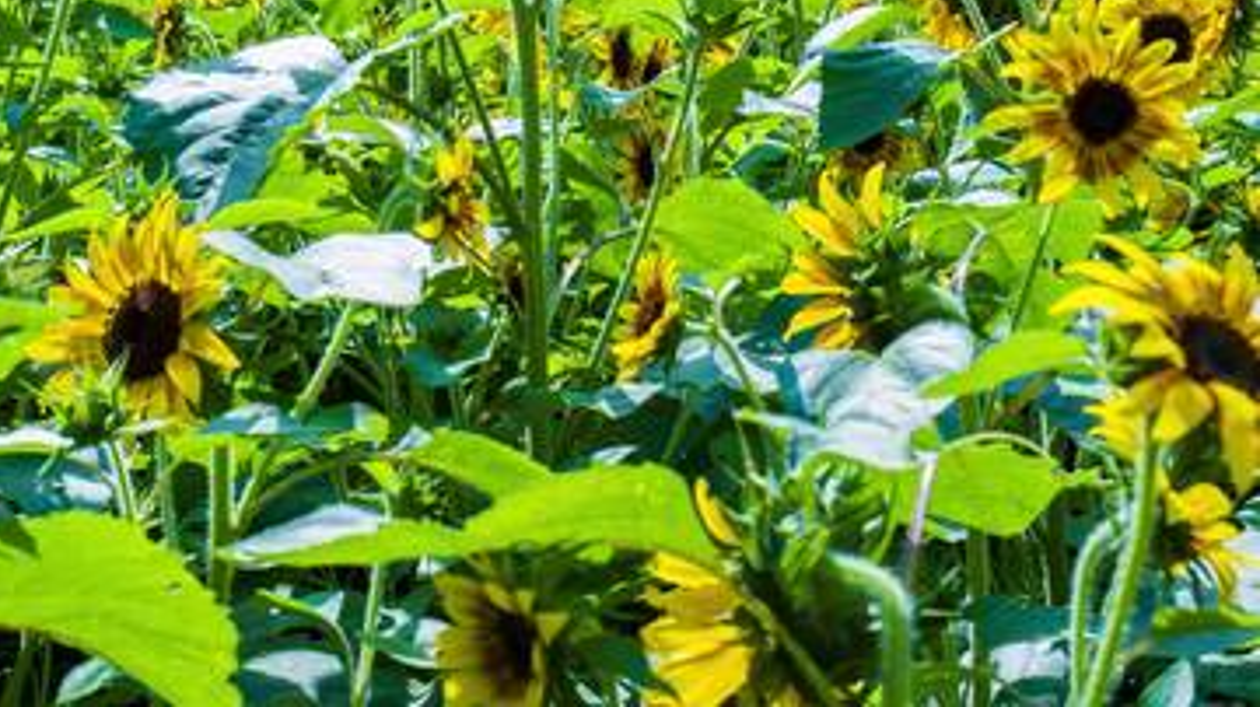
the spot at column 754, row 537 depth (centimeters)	193
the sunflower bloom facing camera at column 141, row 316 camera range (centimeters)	240
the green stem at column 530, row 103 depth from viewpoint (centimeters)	263
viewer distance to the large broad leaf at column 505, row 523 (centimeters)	191
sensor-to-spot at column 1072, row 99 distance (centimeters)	251
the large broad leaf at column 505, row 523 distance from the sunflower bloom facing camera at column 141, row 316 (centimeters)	54
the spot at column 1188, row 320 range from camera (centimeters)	192
